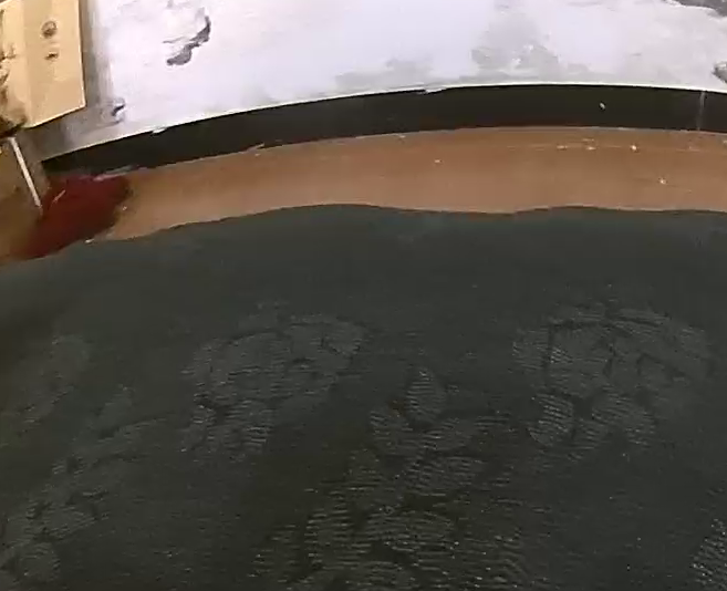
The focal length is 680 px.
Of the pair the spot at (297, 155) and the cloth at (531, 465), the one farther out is the spot at (297, 155).
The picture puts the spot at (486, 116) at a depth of 1542 mm.
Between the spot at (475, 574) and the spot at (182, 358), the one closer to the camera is the spot at (475, 574).
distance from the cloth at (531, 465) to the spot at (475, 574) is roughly 53 mm
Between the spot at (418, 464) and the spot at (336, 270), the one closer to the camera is the spot at (418, 464).
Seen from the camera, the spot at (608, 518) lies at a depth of 228 mm.
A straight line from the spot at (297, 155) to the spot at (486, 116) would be 448 mm long.
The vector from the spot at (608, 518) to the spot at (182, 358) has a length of 232 mm.
